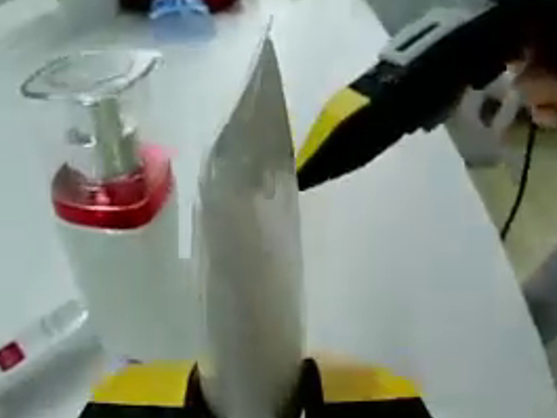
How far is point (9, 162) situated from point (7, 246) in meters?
0.13

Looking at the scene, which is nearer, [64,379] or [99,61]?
[99,61]

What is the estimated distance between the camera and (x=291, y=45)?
68.1 cm

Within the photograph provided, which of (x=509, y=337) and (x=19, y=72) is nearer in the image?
(x=509, y=337)

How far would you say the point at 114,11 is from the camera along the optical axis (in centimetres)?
83.7

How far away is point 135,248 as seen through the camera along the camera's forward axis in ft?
0.46

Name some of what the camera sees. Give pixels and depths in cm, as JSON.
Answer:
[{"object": "white tube", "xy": [253, 232], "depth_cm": 7.8}, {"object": "white pump bottle", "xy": [114, 232], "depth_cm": 13.4}]

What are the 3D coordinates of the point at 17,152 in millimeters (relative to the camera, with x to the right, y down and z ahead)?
(-261, -53, 391)

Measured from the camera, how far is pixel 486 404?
20.9 centimetres

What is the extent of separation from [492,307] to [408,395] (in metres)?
0.21

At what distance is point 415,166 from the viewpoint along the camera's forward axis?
398mm

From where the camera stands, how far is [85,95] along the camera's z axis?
115mm

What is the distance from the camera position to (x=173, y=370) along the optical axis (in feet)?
0.33

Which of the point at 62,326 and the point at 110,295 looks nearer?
the point at 110,295

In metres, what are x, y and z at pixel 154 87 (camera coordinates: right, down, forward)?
(-0.154, -0.151, 0.526)

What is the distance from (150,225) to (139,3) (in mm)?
885

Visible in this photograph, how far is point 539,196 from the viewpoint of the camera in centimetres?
167.9

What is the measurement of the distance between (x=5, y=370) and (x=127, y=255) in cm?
11.3
